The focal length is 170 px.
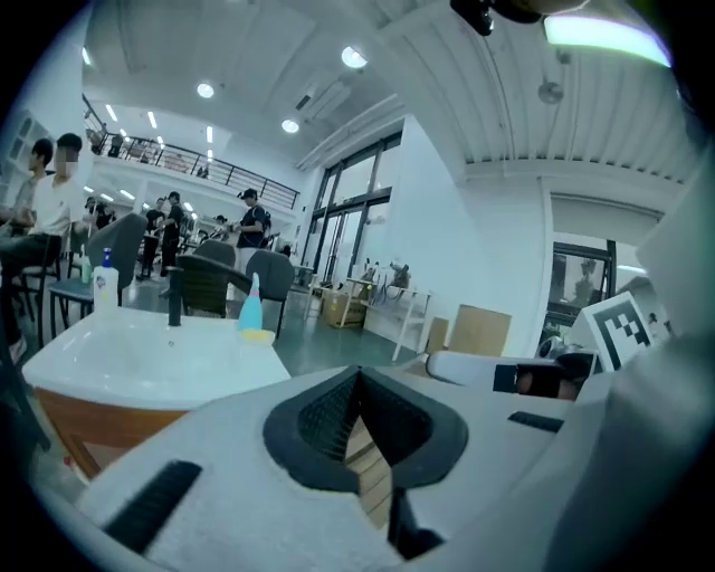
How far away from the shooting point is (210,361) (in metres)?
0.303

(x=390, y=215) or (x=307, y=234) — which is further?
(x=307, y=234)

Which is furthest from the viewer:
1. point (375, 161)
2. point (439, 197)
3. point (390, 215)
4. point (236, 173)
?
point (236, 173)

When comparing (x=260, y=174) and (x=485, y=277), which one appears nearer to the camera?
(x=485, y=277)

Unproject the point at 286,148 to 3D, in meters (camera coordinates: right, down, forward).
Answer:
(-2.658, -5.022, 5.112)

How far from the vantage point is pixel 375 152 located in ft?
12.465

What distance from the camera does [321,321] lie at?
2502 millimetres

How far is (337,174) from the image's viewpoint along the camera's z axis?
483.3cm

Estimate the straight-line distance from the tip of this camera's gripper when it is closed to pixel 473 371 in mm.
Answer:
77

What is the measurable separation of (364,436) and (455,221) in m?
2.461

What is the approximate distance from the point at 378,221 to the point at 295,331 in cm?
272.8

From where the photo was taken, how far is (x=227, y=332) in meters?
0.454

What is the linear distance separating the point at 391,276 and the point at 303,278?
12.251 ft

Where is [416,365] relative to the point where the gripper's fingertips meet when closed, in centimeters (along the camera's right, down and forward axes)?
(65.8, 90.9, 160.2)

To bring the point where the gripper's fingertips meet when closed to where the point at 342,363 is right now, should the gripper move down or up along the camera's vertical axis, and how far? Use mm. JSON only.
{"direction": "down", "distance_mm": 668}

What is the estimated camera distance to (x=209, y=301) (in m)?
0.649

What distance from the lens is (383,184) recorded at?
3505 millimetres

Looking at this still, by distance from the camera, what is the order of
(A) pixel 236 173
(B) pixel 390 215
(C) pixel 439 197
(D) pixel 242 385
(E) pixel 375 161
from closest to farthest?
(D) pixel 242 385 → (C) pixel 439 197 → (B) pixel 390 215 → (E) pixel 375 161 → (A) pixel 236 173

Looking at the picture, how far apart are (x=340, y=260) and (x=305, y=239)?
6.666ft

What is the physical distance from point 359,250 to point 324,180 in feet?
11.561

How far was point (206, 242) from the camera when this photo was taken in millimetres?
1226

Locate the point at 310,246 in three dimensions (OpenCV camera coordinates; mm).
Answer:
(-1508, -1102, 5249)

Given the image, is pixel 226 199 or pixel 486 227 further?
pixel 226 199

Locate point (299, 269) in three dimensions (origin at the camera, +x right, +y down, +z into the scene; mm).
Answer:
(-1755, -330, 5026)

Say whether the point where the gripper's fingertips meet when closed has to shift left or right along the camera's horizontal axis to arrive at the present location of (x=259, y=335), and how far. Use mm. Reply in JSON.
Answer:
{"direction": "left", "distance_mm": 301}

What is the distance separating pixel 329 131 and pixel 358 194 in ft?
9.213

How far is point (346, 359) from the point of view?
4.826 ft
